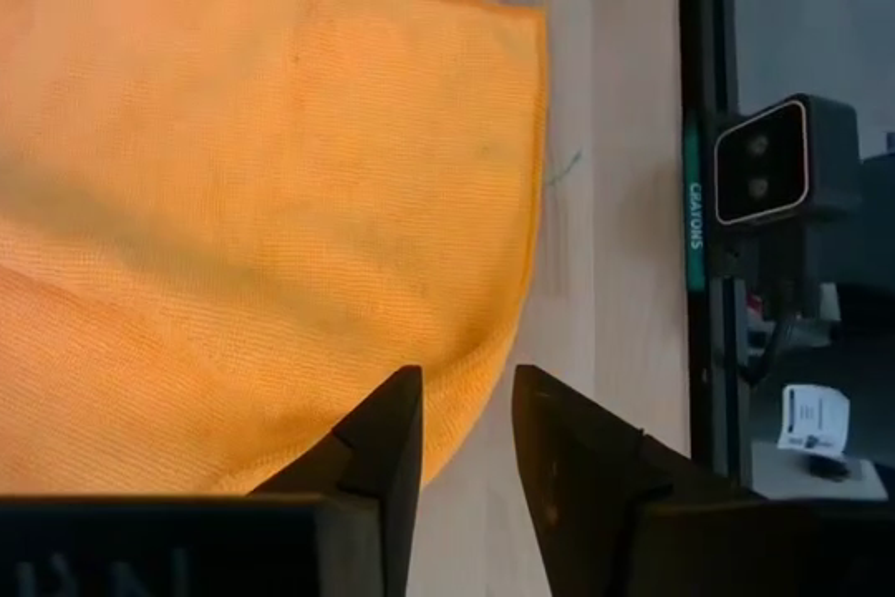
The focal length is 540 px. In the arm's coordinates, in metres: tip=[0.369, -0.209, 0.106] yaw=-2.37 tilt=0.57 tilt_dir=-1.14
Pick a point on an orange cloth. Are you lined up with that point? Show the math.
Orange cloth: at (211, 183)
Spot straight below the gripper: (386, 402)
Gap right in the picture ≈ -0.072 m
Gap up in the picture ≈ 0.085 m
Picture right, in the arm's axes = (cos(yaw), sin(yaw)) = (cos(-2.37), sin(-2.37)) = (-0.717, -0.697)
Picture up, in the arm's axes = (-sin(yaw), cos(yaw)) = (0.697, -0.717)
Move = gap right × picture right + gap up × picture up = -0.072 × (-0.717, -0.697) + 0.085 × (0.697, -0.717) = (0.111, -0.011) m
Target = tip + move = (0.369, -0.209) + (0.111, -0.011) = (0.480, -0.220) m
Length of the move = √(0.111² + (-0.011)²) = 0.112 m
Lined up (within 0.02 m)? 0.112 ≥ 0.02, so no
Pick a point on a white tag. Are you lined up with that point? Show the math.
White tag: at (804, 417)
Spot straight below the gripper: (386, 402)
Gap right in the picture ≈ 0.192 m
Gap up in the picture ≈ -0.007 m
Picture right, in the arm's axes = (cos(yaw), sin(yaw)) = (cos(-2.37), sin(-2.37)) = (-0.717, -0.697)
Picture up, in the arm's axes = (-sin(yaw), cos(yaw)) = (0.697, -0.717)
Move = gap right × picture right + gap up × picture up = 0.192 × (-0.717, -0.697) + (-0.007) × (0.697, -0.717) = (-0.143, -0.129) m
Target = tip + move = (0.369, -0.209) + (-0.143, -0.129) = (0.226, -0.338) m
Length of the move = √((-0.143)² + (-0.129)²) = 0.193 m
Lined up (within 0.02 m)? 0.193 ≥ 0.02, so no
